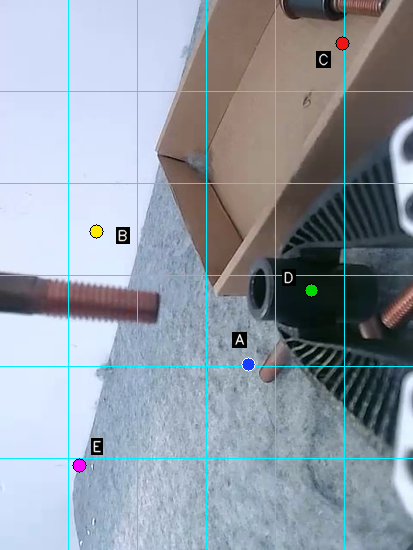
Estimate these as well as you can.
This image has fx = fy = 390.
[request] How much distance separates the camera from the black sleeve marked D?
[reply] 118 mm.
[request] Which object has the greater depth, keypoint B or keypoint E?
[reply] Keypoint E.
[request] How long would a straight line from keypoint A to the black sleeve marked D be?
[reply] 145 mm.
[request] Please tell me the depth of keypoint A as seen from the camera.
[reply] 253 mm.
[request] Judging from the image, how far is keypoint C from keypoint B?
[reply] 319 mm.
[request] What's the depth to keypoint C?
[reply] 196 mm.
